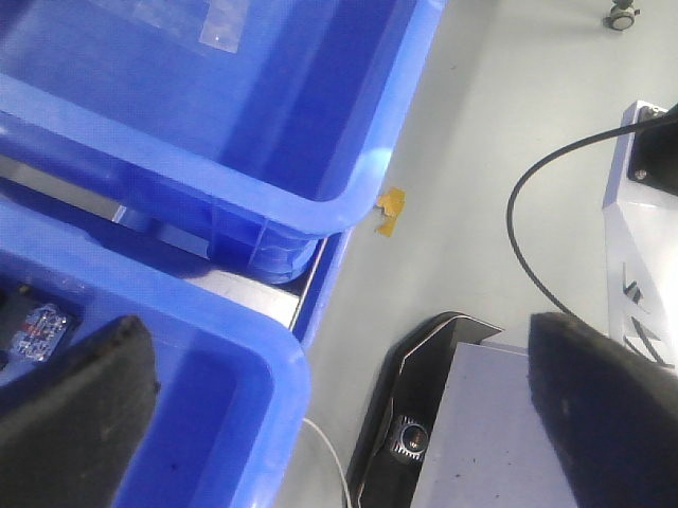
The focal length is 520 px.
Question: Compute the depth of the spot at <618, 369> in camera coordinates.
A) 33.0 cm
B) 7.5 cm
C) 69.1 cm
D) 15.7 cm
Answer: B

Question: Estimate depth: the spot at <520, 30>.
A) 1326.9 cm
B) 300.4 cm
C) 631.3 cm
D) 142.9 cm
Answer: D

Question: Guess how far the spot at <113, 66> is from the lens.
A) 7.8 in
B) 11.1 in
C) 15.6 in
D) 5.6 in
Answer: C

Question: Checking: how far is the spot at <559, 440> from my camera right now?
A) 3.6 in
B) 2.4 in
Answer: A

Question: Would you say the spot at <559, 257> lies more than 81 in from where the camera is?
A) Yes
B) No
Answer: B

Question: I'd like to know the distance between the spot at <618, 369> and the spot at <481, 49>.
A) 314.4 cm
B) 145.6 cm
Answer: B

